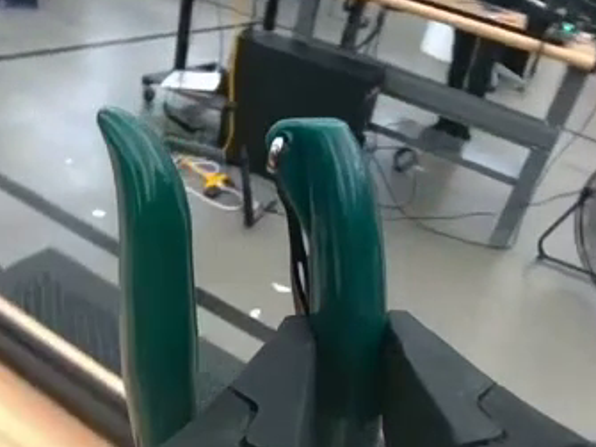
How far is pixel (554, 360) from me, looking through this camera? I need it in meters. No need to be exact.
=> About 1.90 meters
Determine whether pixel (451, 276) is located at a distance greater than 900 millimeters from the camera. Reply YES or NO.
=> YES
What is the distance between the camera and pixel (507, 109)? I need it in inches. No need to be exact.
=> About 89 inches
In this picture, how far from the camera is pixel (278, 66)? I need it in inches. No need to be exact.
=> About 89 inches
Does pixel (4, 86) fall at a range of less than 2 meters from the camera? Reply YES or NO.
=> NO
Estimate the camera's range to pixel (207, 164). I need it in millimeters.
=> About 2525 millimeters
